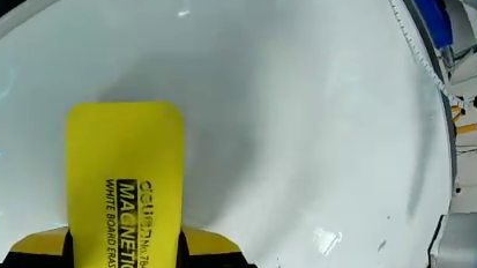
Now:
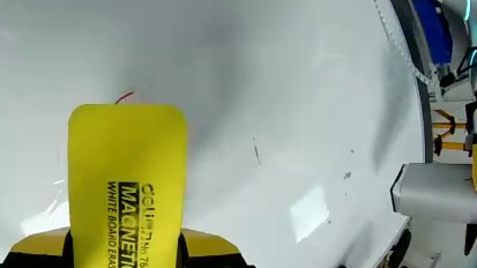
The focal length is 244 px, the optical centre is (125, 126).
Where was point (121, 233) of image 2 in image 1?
moved
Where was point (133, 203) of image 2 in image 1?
moved
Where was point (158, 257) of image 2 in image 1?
moved
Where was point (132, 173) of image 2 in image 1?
moved
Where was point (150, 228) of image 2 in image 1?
moved
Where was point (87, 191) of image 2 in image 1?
moved
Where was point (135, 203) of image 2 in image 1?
moved
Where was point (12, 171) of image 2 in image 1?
out of view
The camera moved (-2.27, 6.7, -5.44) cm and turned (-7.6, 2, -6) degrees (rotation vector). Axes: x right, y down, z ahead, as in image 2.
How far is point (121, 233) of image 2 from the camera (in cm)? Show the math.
Same point in image 1: it moved, so can't triangulate
Depth ≈ 8.8 cm
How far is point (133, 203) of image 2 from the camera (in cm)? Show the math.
Same point in image 1: it moved, so can't triangulate
Depth ≈ 8.9 cm
